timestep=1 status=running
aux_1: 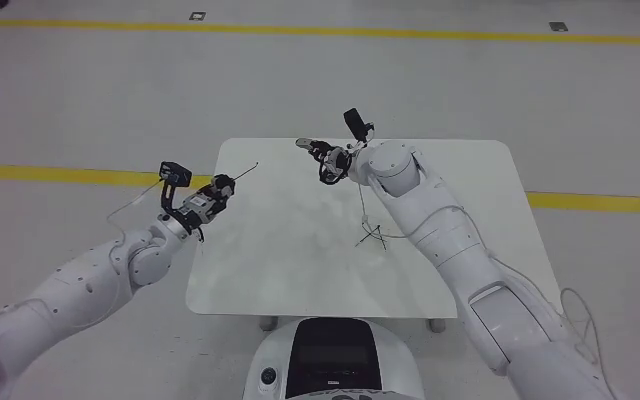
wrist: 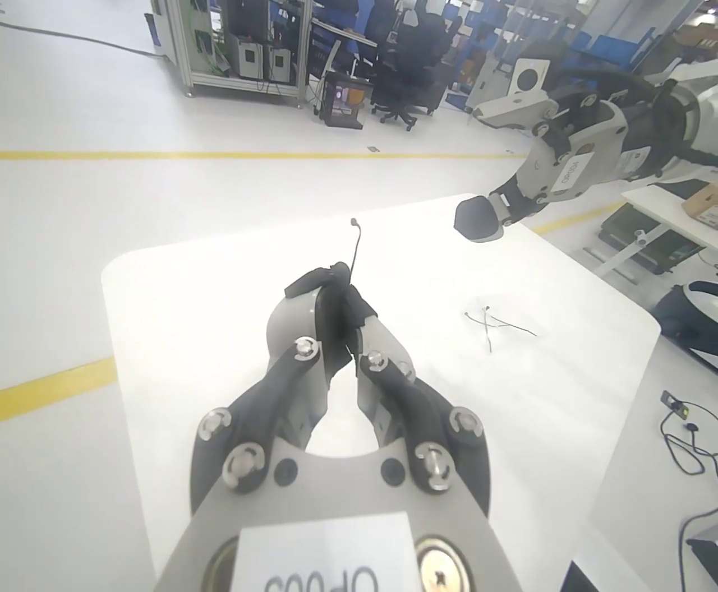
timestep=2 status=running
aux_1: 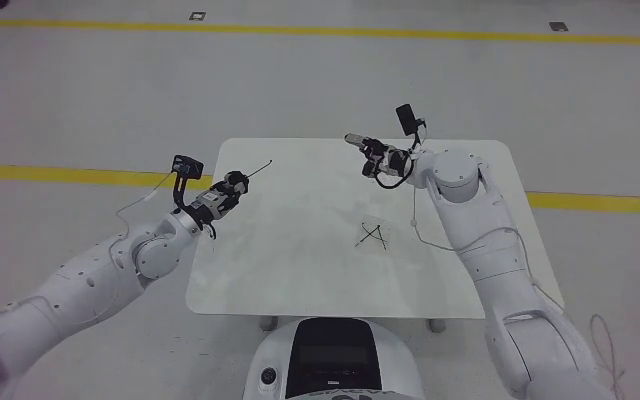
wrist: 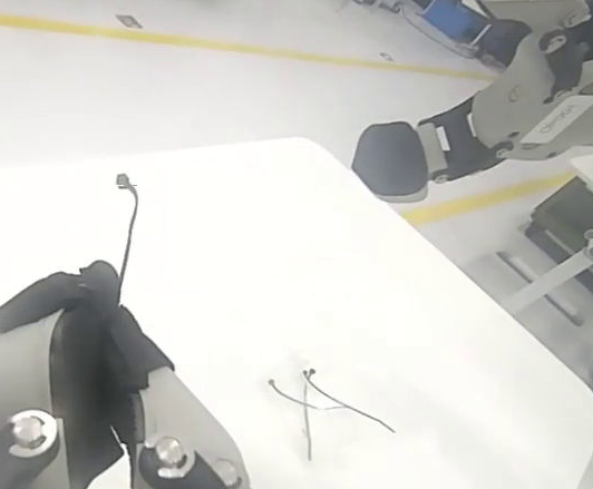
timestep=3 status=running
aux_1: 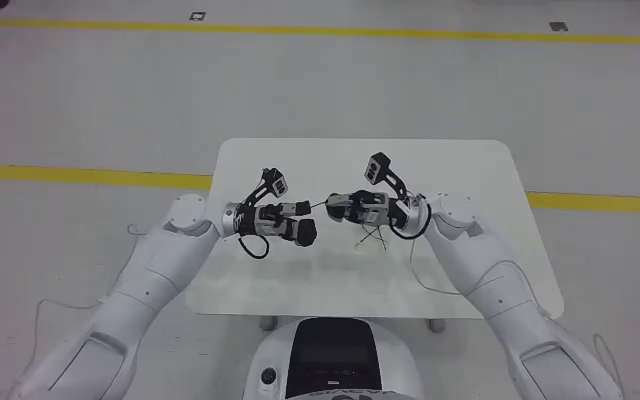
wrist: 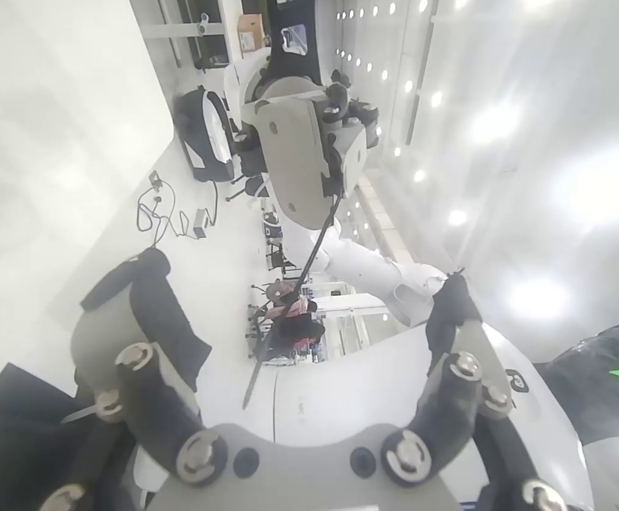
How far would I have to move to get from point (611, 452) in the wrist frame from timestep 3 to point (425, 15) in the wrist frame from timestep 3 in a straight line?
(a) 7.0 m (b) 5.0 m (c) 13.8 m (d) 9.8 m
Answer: (a) 7.0 m
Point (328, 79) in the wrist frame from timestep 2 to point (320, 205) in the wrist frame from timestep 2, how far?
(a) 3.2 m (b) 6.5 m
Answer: (a) 3.2 m
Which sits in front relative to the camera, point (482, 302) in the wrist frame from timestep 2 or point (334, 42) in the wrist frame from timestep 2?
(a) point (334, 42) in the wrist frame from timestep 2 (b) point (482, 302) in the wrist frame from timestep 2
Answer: (b) point (482, 302) in the wrist frame from timestep 2
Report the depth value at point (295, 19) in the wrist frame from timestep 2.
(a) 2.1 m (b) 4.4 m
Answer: (b) 4.4 m
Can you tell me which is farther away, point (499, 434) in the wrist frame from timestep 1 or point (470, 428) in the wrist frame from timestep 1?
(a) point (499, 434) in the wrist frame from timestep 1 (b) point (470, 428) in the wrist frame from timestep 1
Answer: (a) point (499, 434) in the wrist frame from timestep 1
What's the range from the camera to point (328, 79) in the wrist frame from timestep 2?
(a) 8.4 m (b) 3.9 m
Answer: (b) 3.9 m
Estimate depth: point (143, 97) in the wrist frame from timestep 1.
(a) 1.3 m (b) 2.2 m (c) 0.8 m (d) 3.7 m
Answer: (b) 2.2 m
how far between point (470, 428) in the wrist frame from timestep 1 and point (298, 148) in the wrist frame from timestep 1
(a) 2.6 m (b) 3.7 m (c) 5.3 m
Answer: (a) 2.6 m
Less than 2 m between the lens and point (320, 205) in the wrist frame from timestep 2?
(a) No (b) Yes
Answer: (b) Yes
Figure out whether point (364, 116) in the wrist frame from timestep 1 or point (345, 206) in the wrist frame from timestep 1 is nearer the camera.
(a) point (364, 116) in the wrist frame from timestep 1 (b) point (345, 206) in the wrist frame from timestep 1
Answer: (b) point (345, 206) in the wrist frame from timestep 1
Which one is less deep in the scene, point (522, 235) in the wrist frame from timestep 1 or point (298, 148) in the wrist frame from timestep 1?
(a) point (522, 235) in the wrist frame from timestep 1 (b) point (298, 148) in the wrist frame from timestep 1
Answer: (a) point (522, 235) in the wrist frame from timestep 1
